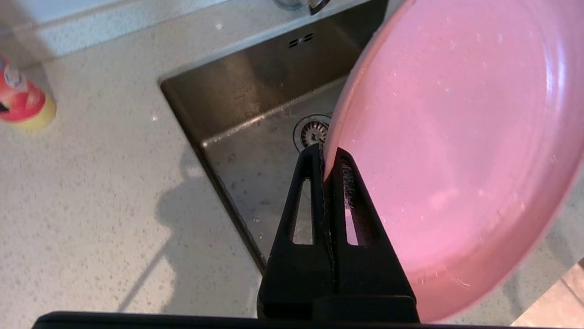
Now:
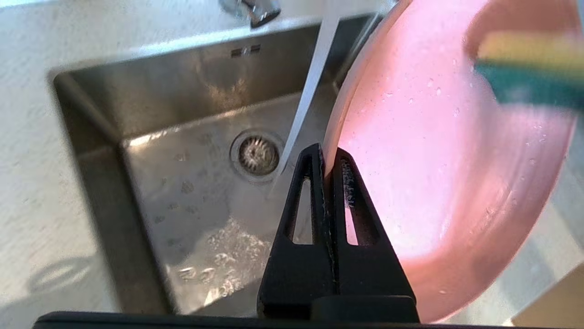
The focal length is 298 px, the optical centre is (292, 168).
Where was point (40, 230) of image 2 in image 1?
[180, 198]
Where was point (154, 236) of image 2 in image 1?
[244, 218]
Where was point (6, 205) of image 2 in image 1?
[152, 182]
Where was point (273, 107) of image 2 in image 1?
[325, 92]
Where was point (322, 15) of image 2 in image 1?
out of view
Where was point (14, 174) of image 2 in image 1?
[152, 158]
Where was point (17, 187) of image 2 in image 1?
[156, 168]
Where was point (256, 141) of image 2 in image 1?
[315, 125]
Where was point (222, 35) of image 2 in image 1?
[283, 28]
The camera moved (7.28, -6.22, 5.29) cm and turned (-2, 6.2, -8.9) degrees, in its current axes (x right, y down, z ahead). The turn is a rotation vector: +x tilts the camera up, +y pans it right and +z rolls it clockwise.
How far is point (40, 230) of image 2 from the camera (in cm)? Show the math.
Same point in image 1: (180, 198)
Lens distortion: small
Corrected for the turn = (180, 198) rotated by (2, -6.2, 8.9) degrees = (139, 168)
Shift in x = 139 − 40 = 99 px
Pixels from centre = 139 − 292 = -153 px
Depth = (focal length × move right − pixels from centre × move ahead) ÷ shift = (298 × 7.28 − (-153) × 5.29) ÷ 99 = (2169.44 − (-809.37)) ÷ 99 = 2978.81 ÷ 99 = 30.1 cm
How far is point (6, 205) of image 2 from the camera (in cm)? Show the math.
Same point in image 1: (152, 182)
Lens distortion: small
Corrected for the turn = (152, 182) rotated by (2, -6.2, 8.9) degrees = (111, 146)
Shift in x = 111 − 6 = 105 px
Pixels from centre = 111 − 292 = -181 px
Depth = (focal length × move right − pixels from centre × move ahead) ÷ shift = (298 × 7.28 − (-181) × 5.29) ÷ 105 = (2169.44 − (-957.49)) ÷ 105 = 3126.93 ÷ 105 = 29.8 cm
